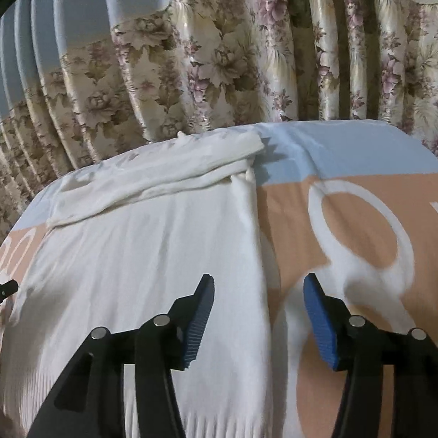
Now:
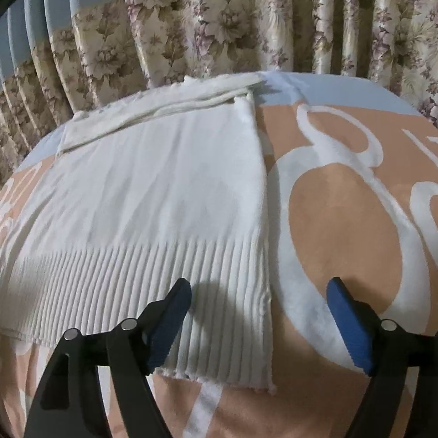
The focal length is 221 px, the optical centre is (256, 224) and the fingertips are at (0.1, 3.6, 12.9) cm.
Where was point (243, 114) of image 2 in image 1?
[242, 209]
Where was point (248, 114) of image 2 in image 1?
[248, 212]
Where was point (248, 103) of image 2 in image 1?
[248, 186]
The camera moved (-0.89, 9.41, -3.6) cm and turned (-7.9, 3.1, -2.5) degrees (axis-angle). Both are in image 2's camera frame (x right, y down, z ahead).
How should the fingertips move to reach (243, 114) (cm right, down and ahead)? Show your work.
In image 1: (242, 209)
Lens distortion: too large to triangulate
Estimated depth ≈ 25.6 cm
Right of the camera ≈ -1.6 cm
Down from the camera ≈ -14.1 cm
From the fingertips = (right, down, depth) − fingertips = (-1.6, -14.1, 25.6) − (0.1, 3.6, 12.9) = (-1.7, -17.7, 12.7) cm
Would closing now pinch that exact spot? no
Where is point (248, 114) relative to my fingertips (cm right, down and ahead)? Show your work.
In image 1: (248, 212)
Lens distortion: too large to triangulate
Estimated depth ≈ 24.9 cm
Right of the camera ≈ -1.0 cm
Down from the camera ≈ -13.6 cm
From the fingertips = (right, down, depth) − fingertips = (-1.0, -13.6, 24.9) − (0.1, 3.6, 12.9) = (-1.1, -17.2, 12.0) cm
Would closing now pinch that exact spot? no
